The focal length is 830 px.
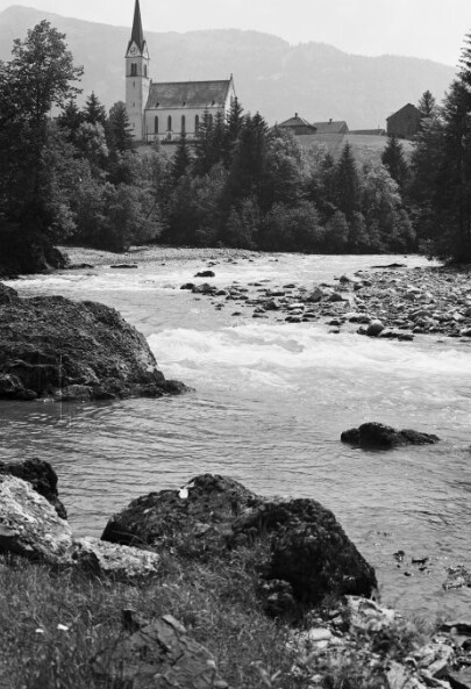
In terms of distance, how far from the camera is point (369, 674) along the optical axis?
4.58 metres

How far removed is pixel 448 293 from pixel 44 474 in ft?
89.7

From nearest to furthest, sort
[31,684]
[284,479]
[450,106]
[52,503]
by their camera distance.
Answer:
[31,684]
[52,503]
[284,479]
[450,106]

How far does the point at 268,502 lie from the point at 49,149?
158 feet

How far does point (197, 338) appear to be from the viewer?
798 inches

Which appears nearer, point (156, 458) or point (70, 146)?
point (156, 458)

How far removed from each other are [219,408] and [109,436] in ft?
8.22

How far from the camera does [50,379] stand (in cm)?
1434

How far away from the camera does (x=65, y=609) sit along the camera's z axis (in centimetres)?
475

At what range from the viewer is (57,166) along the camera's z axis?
170ft

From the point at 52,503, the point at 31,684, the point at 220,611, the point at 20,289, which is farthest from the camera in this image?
the point at 20,289

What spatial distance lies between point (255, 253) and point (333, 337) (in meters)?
49.0

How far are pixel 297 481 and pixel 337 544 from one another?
350 cm

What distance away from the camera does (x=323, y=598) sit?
597 cm

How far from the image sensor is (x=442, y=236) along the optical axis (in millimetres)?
55571

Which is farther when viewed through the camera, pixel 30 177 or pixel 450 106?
pixel 450 106

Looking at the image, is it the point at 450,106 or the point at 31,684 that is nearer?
the point at 31,684

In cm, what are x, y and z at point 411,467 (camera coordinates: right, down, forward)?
(219, 154, 1038)

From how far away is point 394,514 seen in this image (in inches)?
340

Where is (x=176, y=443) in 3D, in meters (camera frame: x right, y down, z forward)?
(-0.81, 1.35, 11.34)

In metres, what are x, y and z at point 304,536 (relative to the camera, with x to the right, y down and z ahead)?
(0.51, 1.43, 6.21)

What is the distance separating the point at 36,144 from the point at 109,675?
5050 centimetres

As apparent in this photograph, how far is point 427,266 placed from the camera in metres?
53.1
